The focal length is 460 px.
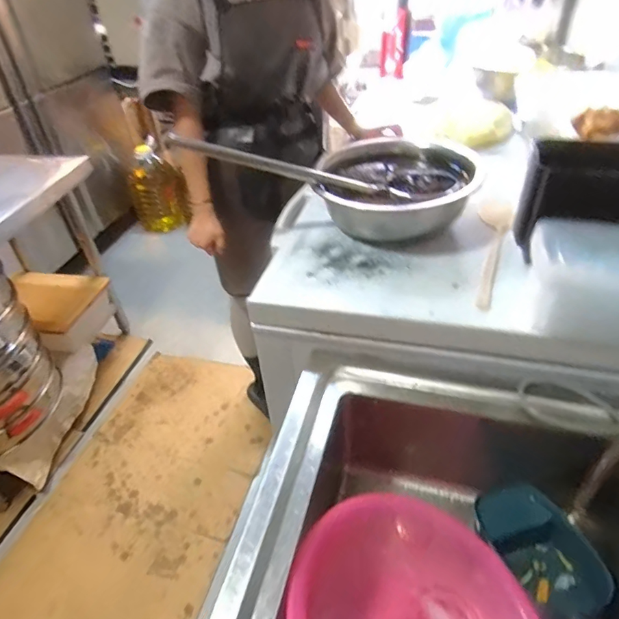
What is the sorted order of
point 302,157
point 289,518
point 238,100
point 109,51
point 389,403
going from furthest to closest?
point 109,51, point 302,157, point 238,100, point 389,403, point 289,518

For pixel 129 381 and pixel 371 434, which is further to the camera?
pixel 129 381

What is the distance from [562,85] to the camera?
1.185 meters

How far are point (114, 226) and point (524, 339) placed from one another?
100.33 inches

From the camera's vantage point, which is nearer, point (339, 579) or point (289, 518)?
point (289, 518)

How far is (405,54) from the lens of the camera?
2418 mm

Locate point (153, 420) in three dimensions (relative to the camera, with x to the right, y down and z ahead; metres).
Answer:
(-0.545, 0.387, 1.611)

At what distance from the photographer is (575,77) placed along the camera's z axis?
121.5 cm

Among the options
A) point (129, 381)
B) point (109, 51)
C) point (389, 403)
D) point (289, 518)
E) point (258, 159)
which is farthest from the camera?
point (109, 51)

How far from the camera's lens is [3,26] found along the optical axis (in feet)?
5.756

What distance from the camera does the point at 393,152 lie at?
0.930 meters

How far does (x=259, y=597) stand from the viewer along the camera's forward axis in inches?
20.39

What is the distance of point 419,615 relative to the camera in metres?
0.683

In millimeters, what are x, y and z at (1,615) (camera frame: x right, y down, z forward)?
(-801, 795, 1204)

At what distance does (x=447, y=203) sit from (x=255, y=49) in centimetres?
55.8

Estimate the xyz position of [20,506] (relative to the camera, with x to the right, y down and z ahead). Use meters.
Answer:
(-0.884, 0.603, 1.418)

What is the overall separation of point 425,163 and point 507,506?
2.054ft

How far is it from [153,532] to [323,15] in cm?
142.1

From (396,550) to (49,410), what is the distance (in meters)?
1.180

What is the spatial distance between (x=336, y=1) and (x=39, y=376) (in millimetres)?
1840

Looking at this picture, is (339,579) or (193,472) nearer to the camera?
(339,579)

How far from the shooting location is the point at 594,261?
0.636 meters

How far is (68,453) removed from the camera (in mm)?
1565
